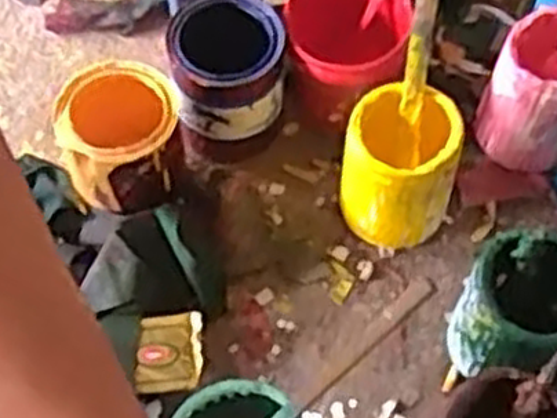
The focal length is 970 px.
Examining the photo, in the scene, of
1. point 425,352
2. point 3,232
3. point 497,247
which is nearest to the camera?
point 3,232

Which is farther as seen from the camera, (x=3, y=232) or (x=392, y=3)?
(x=392, y=3)

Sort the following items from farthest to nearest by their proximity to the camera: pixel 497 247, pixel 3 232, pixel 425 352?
1. pixel 425 352
2. pixel 497 247
3. pixel 3 232

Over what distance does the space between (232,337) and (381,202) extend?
0.18m

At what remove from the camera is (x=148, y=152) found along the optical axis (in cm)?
84.2

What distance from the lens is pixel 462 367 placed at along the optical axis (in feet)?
2.82

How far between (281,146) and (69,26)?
272mm

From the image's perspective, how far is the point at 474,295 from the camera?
0.79 metres

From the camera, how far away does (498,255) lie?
2.610 feet

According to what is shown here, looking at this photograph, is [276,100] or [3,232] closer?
[3,232]

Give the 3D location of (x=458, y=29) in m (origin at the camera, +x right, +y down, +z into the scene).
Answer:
(0.198, -0.197, 1.070)

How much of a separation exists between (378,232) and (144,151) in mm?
237

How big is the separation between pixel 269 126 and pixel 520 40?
0.844 feet

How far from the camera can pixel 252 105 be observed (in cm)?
90.3

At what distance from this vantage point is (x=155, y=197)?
0.89 metres

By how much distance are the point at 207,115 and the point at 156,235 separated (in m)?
0.14

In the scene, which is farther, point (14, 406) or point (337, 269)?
point (337, 269)

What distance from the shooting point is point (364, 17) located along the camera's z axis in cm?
98.0

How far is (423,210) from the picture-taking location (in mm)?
870

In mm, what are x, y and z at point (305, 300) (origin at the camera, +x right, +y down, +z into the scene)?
(25, 85, 913)

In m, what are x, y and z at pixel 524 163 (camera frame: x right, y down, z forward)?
(0.243, -0.045, 0.961)

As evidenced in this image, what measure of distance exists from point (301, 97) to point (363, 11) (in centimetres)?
10.6

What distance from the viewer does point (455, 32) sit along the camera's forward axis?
1.07m
